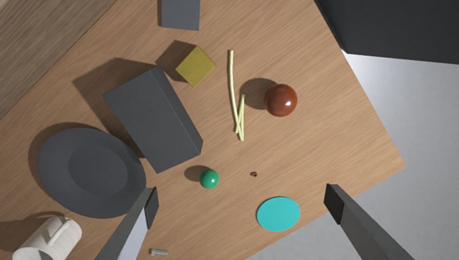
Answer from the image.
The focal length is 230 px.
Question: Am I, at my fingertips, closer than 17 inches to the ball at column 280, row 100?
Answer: yes

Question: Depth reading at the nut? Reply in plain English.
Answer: Around 18.5 inches.

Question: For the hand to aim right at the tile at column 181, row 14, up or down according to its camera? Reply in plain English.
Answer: The answer is up.

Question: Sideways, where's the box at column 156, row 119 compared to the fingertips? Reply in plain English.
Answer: From here, 4.6 inches to the left.

